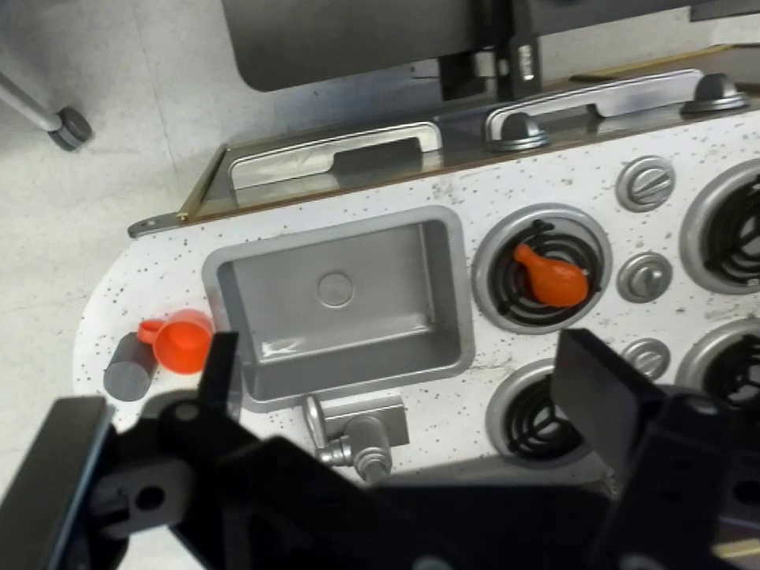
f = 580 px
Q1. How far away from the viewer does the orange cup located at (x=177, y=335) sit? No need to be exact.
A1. 54 centimeters

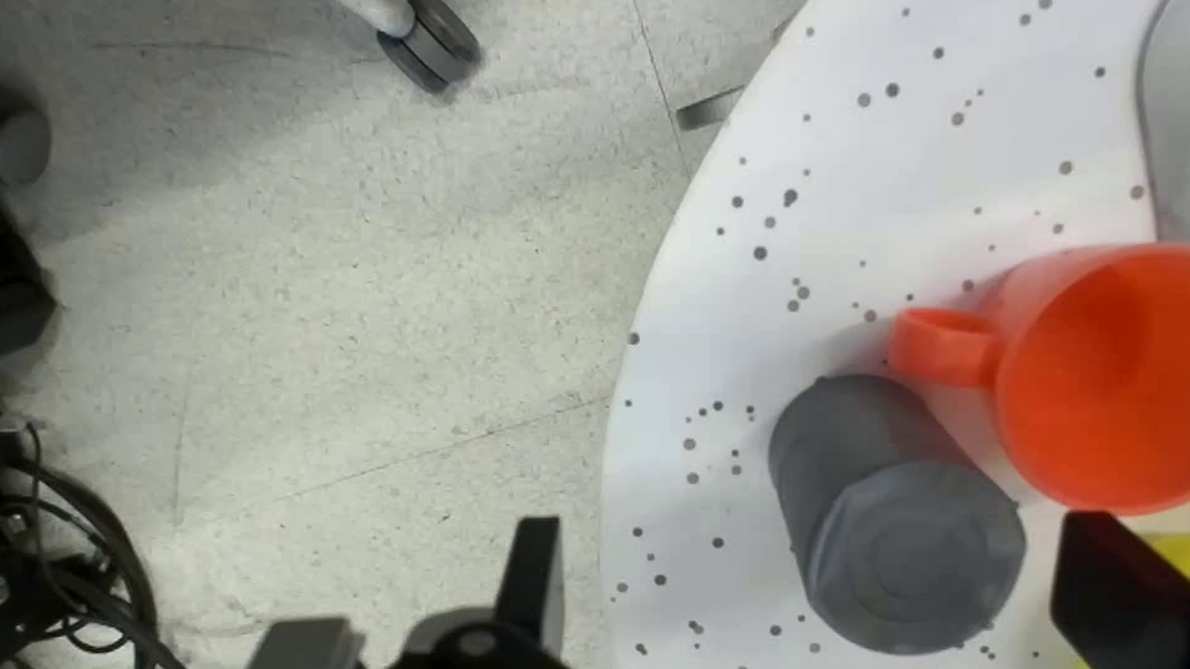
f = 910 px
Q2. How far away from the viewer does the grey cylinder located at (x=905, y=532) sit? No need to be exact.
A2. 17 centimeters

